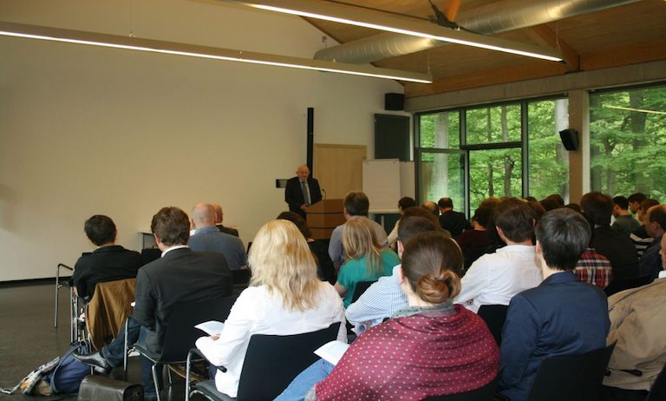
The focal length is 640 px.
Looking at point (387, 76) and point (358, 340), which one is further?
point (387, 76)

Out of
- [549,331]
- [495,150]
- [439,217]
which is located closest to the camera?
[549,331]

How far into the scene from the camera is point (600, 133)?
34.2 feet

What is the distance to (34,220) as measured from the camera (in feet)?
30.8

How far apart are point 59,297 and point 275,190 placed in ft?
14.9

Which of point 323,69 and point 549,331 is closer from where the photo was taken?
point 549,331

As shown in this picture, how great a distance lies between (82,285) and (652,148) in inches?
338

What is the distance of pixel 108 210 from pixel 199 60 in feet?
9.58

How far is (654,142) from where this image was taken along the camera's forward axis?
9.77 m

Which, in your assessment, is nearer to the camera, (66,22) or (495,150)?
(66,22)

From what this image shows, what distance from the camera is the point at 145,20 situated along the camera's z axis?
10.2 meters

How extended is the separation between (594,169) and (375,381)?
9.76 metres

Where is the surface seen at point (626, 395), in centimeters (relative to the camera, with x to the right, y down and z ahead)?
(128, 85, 280)

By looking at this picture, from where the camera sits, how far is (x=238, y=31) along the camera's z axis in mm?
11156

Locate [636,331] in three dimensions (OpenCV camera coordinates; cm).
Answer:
(128, 55, 272)

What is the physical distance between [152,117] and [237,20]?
2310mm

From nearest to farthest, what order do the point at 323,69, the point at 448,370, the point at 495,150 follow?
the point at 448,370
the point at 323,69
the point at 495,150

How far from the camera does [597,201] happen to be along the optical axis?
492cm

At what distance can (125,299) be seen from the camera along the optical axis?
168 inches

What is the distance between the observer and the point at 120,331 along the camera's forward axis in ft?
13.3

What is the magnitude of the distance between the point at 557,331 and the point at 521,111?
9.72 meters

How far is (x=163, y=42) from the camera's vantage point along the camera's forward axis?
7.84 metres

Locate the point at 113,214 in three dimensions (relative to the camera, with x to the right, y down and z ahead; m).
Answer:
(-3.41, 0.22, 9.97)
